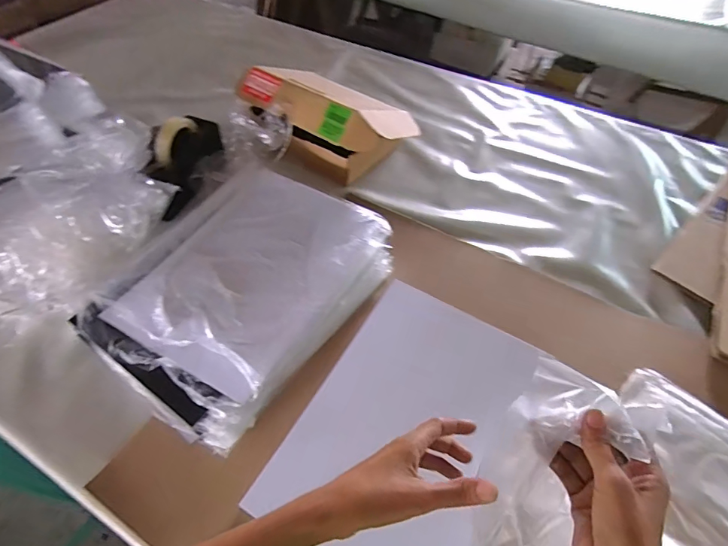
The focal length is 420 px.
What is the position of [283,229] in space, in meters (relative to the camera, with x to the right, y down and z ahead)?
(-0.136, -0.071, 0.691)

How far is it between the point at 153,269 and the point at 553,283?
648mm

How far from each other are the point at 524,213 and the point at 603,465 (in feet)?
1.993

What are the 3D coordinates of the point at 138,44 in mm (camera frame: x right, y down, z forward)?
(-739, -746, 1329)

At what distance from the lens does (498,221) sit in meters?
0.847

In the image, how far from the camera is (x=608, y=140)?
1.016m

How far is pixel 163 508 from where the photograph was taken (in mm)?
492

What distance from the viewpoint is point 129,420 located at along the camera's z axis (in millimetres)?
529

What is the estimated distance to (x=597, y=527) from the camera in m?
0.313

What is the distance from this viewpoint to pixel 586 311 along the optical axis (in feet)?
2.331

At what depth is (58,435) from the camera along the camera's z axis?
0.548 meters

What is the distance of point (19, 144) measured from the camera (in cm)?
58.2

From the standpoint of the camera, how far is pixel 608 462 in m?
0.331

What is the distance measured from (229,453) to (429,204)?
58.0 cm

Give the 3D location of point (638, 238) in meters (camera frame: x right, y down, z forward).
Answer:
(0.507, -0.065, 0.834)

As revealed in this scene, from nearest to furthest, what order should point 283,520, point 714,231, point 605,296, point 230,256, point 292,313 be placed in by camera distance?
point 283,520
point 292,313
point 230,256
point 605,296
point 714,231

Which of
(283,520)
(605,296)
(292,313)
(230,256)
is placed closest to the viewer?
(283,520)

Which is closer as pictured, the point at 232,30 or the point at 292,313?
the point at 292,313

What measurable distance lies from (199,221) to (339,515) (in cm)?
52.4

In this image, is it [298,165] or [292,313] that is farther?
[298,165]

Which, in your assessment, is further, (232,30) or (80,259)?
(232,30)

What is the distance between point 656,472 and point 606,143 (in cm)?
87.2

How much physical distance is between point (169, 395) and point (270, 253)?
0.259 m
